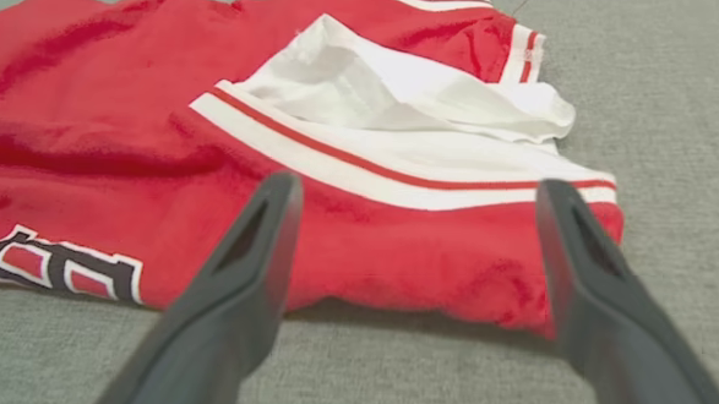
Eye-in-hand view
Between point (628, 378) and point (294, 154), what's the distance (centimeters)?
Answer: roughly 15.6 centimeters
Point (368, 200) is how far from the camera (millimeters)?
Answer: roughly 198 millimeters
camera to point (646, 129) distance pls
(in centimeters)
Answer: roughly 22.9 centimeters
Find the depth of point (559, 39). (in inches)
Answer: roughly 11.7 inches
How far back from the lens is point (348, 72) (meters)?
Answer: roughly 0.220 meters
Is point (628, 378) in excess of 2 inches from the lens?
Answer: yes
